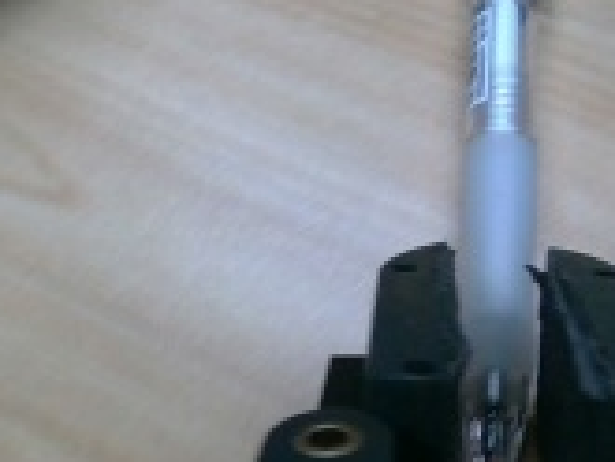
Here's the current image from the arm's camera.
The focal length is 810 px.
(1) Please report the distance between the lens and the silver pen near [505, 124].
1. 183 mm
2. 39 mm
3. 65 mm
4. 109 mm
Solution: 4
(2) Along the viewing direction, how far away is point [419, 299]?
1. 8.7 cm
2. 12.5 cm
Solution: 1
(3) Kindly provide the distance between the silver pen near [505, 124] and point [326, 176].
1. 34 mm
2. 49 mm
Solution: 1
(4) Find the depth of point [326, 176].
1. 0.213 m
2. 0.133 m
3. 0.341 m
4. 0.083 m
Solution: 2
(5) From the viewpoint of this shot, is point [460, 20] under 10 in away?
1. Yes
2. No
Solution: 1
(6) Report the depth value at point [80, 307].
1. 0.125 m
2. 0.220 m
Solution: 1
